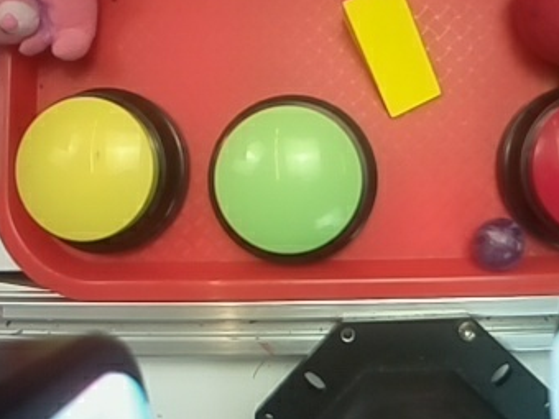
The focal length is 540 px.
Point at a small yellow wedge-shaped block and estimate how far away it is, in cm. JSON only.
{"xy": [392, 46], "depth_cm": 27.5}
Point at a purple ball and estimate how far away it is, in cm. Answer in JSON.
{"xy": [498, 247], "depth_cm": 27.0}
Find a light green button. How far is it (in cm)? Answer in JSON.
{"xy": [288, 178], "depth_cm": 25.3}
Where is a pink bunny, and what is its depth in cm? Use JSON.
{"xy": [18, 5], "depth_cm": 25.2}
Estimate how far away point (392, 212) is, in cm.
28.7
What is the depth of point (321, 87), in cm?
29.0
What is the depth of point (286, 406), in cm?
27.3
